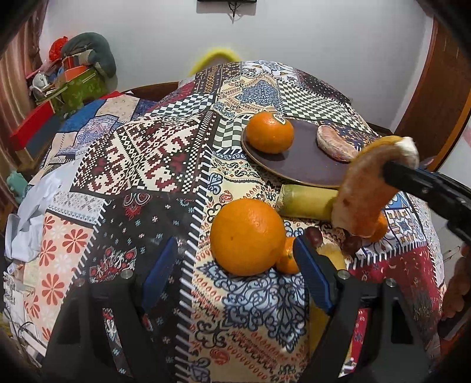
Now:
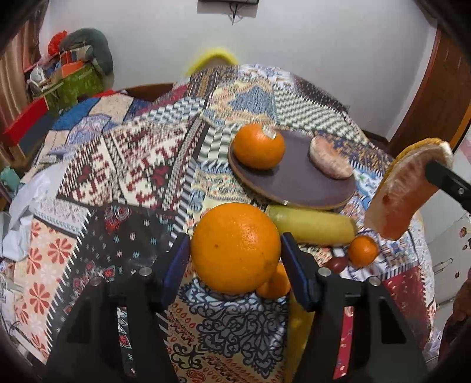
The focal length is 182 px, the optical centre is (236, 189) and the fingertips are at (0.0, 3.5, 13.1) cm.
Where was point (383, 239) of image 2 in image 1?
[391, 218]
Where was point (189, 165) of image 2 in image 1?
[205, 152]
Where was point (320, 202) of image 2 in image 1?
[328, 181]
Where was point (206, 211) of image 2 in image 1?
[224, 193]
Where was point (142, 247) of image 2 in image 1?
[165, 228]
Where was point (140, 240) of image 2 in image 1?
[163, 222]
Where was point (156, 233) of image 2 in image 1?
[178, 215]
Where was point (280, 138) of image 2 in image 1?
[289, 125]
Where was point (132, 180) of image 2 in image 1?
[150, 168]
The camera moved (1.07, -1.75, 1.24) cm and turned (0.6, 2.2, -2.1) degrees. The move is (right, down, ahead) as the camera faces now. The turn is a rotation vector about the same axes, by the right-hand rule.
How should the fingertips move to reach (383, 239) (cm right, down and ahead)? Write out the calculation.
Match in image 1: (391, 218)
Lens distortion: too large to triangulate
Depth by eye: about 18.4 cm
Right of the camera: about 20.5 cm
Down from the camera: about 6.9 cm
From the fingertips = (right, down, depth) - fingertips = (20.5, 6.9, 18.4) - (0.0, 3.5, 13.1) = (20.5, 3.4, 5.3) cm
If I closed now, would that point be between the fingertips? no
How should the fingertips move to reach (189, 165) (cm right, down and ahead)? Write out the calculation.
Match in image 1: (205, 152)
Lens distortion: small
Without the rotation = (205, 152) rotated by (-0.6, -2.2, 2.1) degrees = (199, 152)
Disparity in y = 152 - 165 = -13 px
Pixels from centre = 152 - 189 = -37 px
Depth = (focal length * move down - pixels from centre * move ahead) / disparity = (182 * (-1.75) - (-37) * 1.24) / (-13) = (-318.5 - (-45.88)) / (-13) = -272.62 / (-13) = 21.0 cm
Right of the camera: about -5.6 cm
Down from the camera: about -2.9 cm
From the fingertips = (right, down, depth) - fingertips = (-5.6, -2.9, 21.0) - (0.0, 3.5, 13.1) = (-5.6, -6.4, 7.9) cm
If I closed now, would that point be between the fingertips? no
